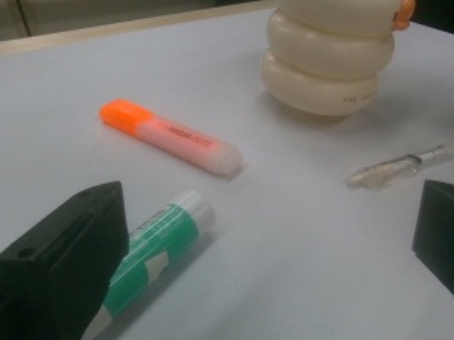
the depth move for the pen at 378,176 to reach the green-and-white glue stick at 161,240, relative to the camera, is closer
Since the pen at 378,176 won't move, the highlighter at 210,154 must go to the right in the image to meet it.
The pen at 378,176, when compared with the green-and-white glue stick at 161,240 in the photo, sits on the right.
